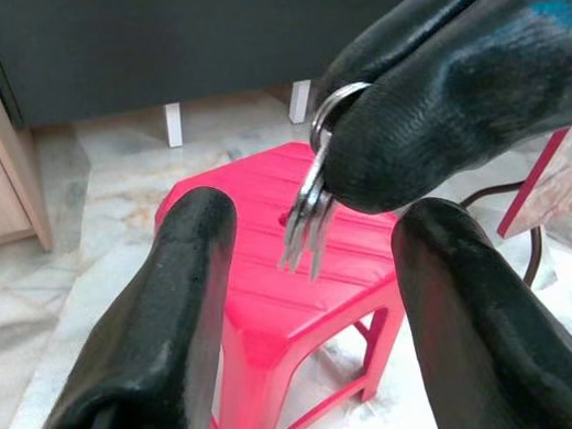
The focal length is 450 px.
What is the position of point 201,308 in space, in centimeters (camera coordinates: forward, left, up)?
(6.6, 1.2, -1.4)

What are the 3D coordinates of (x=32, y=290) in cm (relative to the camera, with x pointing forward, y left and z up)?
(92.9, 52.9, -15.9)

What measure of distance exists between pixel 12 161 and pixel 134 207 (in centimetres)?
32.9

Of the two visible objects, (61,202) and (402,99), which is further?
(61,202)

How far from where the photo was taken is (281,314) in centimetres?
48.4

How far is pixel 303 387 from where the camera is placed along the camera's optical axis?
0.862 meters

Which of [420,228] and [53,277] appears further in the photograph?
[53,277]

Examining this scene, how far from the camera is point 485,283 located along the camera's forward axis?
72 millimetres

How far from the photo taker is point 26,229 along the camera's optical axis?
0.924 metres

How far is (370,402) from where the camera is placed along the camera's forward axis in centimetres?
85.9

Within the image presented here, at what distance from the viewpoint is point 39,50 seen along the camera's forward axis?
0.846 m

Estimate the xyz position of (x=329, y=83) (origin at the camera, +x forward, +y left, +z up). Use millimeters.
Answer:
(80, -8, 24)

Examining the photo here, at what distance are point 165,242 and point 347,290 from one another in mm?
455

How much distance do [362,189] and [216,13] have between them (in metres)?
0.991

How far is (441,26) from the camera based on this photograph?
0.244 feet

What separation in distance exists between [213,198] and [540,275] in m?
1.225

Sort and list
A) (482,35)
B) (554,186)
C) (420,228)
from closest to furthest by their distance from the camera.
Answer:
(482,35) < (420,228) < (554,186)

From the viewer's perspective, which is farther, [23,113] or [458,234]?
[23,113]

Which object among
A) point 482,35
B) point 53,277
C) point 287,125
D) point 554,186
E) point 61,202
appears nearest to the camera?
point 482,35

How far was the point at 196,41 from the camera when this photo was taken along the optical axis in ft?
3.201

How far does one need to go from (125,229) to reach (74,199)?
165 millimetres

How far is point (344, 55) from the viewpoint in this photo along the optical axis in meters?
0.080

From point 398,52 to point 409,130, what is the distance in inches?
0.64
